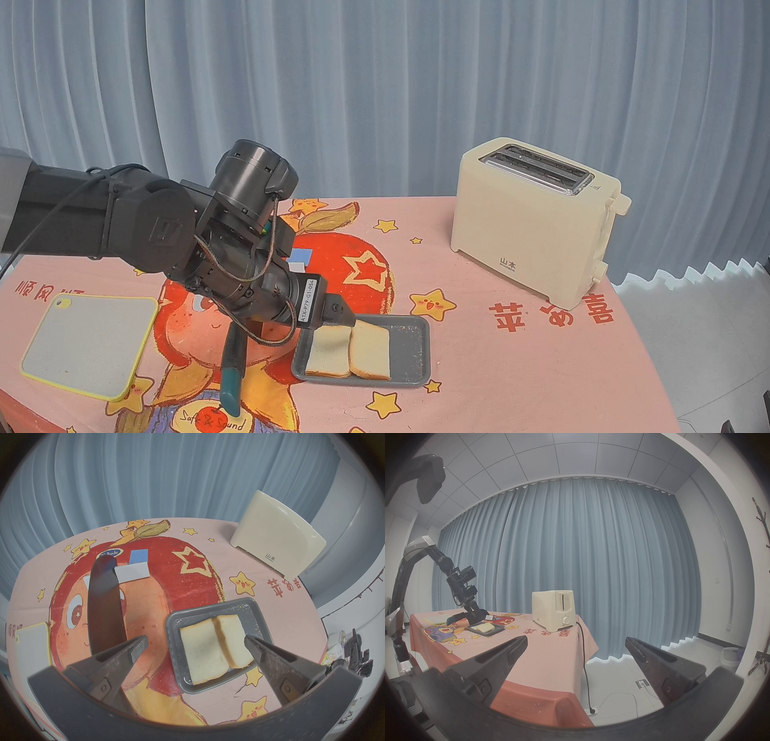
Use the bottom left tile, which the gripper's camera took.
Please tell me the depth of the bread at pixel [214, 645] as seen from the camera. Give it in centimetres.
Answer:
Roughly 12.4 centimetres from the viewpoint.
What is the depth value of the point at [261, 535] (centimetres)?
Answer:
Depth: 21.2 centimetres.
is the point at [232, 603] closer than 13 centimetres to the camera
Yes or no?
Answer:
No
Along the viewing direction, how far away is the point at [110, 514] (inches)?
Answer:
About 22.1 inches.
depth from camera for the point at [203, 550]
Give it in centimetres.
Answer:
I'd estimate 24.1 centimetres.
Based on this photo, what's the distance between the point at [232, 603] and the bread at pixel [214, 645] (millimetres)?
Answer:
I'd say 73 millimetres.
